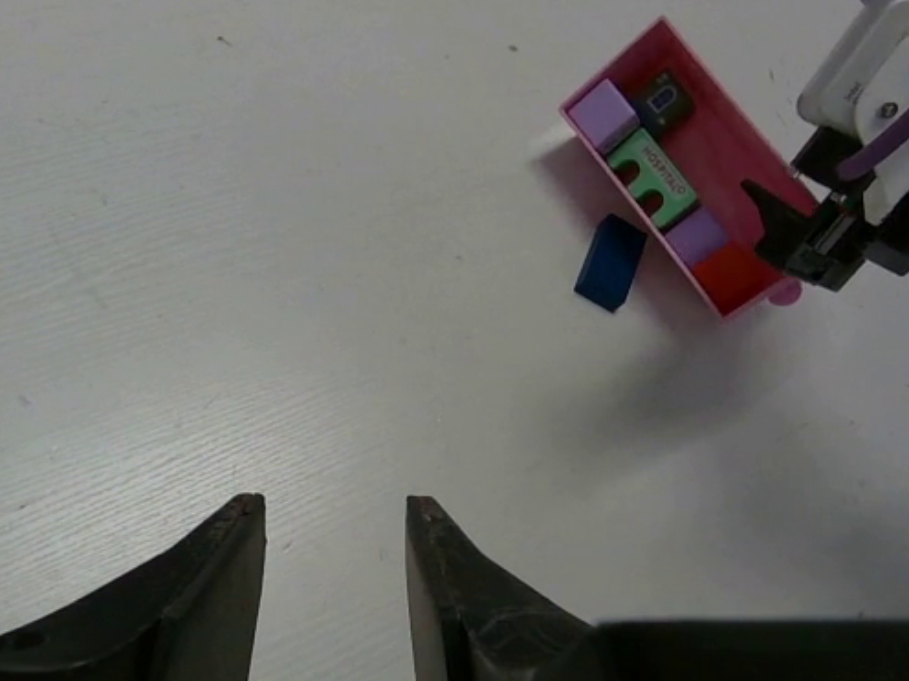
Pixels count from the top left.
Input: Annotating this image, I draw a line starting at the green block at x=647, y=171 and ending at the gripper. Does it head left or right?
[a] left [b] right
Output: [a] left
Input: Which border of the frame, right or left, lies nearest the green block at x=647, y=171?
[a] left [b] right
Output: [b] right
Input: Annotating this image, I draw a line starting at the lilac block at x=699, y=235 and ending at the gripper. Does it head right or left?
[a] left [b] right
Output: [a] left
